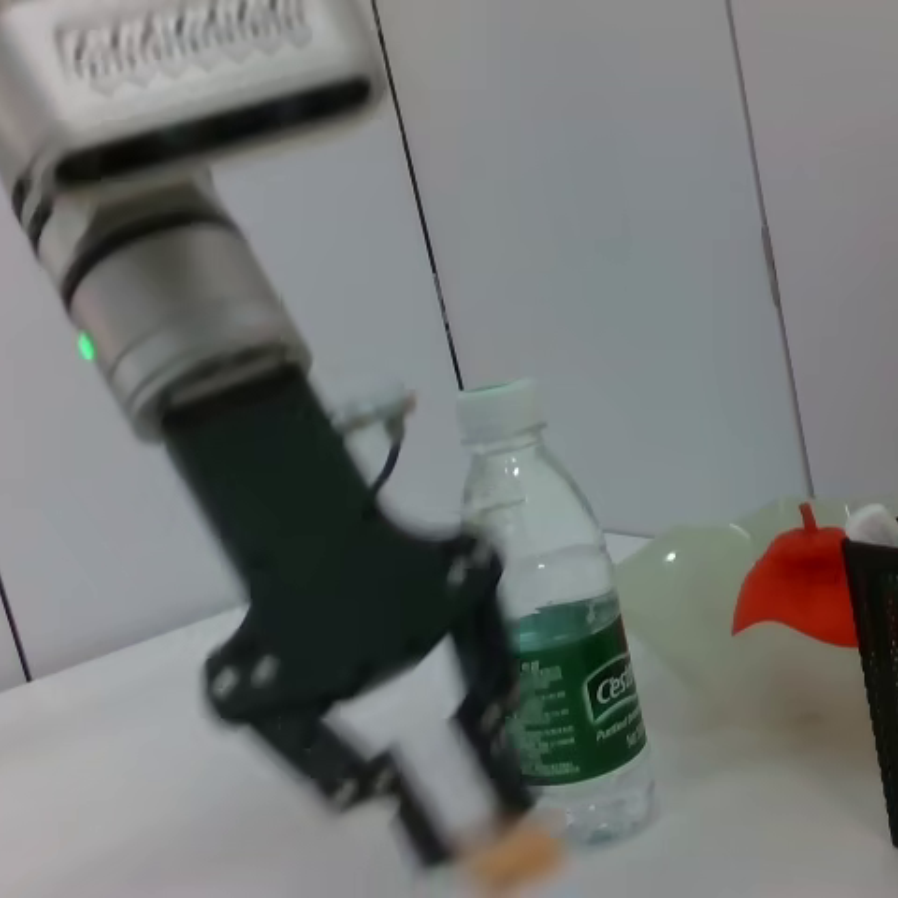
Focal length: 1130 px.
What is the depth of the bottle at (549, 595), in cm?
42.7
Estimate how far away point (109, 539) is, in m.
0.863
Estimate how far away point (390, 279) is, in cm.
98.0
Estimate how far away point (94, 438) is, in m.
0.853
